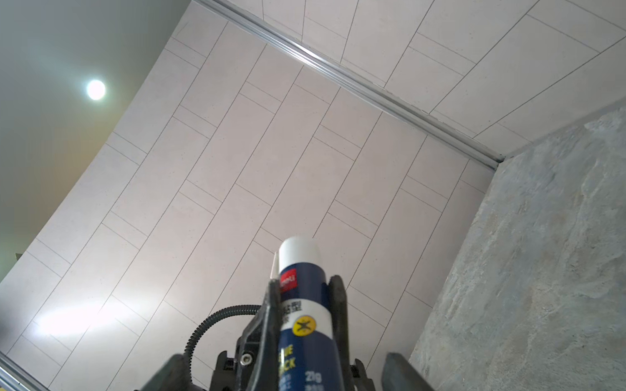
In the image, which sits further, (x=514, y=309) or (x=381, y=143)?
(x=381, y=143)

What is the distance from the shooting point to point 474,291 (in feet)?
1.810

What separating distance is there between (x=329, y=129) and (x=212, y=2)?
49.6cm

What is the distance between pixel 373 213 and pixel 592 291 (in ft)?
1.402

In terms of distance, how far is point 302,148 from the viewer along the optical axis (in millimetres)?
782

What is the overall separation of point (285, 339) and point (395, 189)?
69.9cm

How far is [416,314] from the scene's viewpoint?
70.2cm

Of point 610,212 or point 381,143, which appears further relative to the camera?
point 381,143

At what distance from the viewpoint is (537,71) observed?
0.564 metres

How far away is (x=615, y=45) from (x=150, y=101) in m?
0.968

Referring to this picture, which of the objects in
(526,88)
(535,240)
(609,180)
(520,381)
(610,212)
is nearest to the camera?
(520,381)

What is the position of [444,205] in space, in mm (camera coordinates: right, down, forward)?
(334, 27, 771)

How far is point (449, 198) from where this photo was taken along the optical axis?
776mm

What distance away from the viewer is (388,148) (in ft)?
2.613

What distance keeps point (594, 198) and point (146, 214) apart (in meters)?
0.888

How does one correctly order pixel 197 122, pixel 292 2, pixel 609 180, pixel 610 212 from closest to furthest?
1. pixel 610 212
2. pixel 609 180
3. pixel 292 2
4. pixel 197 122

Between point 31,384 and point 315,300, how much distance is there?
3.023 feet

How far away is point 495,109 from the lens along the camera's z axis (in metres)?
0.674

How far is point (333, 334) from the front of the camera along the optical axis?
0.120 meters

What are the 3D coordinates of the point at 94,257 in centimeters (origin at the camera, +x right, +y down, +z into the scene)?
(-58.3, 15.3, 67.7)

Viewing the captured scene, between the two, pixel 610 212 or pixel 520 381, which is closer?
pixel 520 381

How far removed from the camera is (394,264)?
2.387 feet

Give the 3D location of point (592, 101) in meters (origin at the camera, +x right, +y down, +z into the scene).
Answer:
(0.480, -0.152, 0.560)
